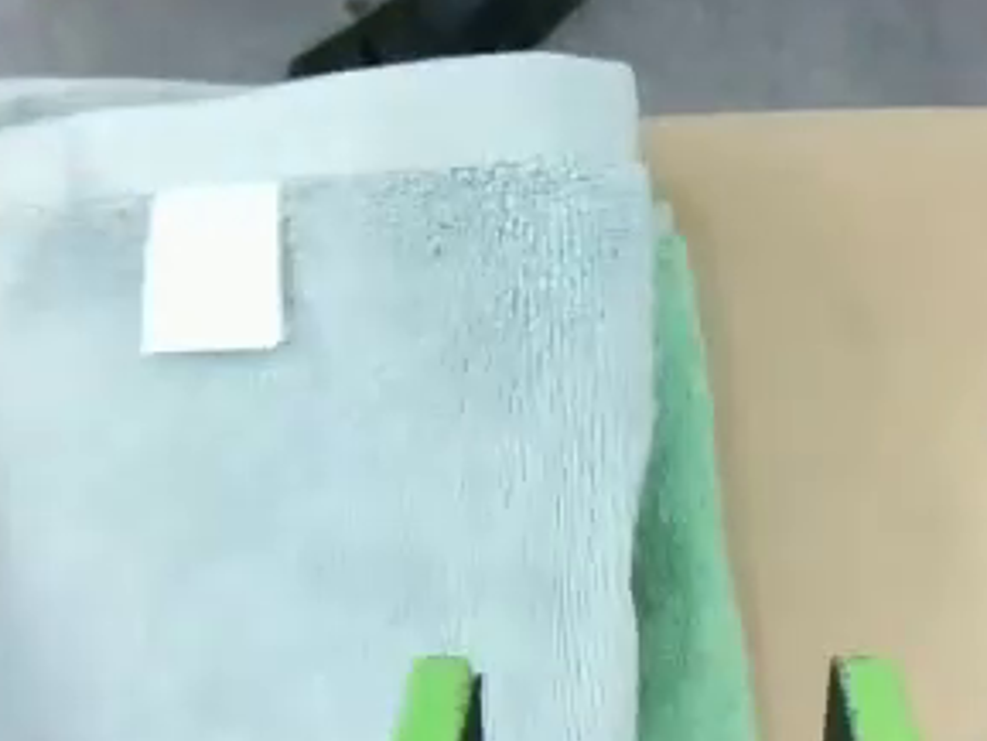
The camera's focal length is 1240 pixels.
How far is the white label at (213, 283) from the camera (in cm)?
25.7
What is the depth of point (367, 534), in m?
0.25
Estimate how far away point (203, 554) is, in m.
0.26
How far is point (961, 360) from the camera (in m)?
0.28
